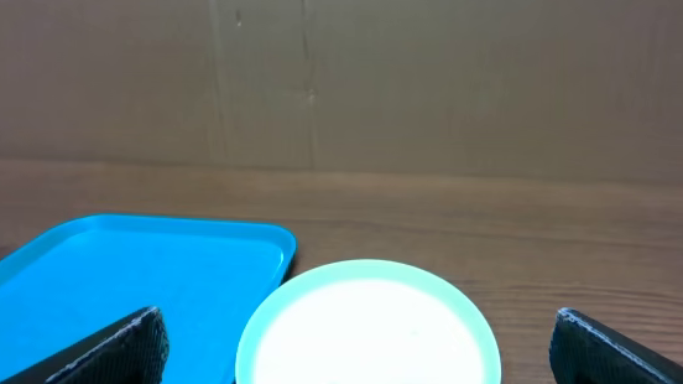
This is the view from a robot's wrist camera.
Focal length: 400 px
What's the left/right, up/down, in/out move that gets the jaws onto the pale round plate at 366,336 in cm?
right 0.7 cm; down 17.3 cm; forward 16.8 cm
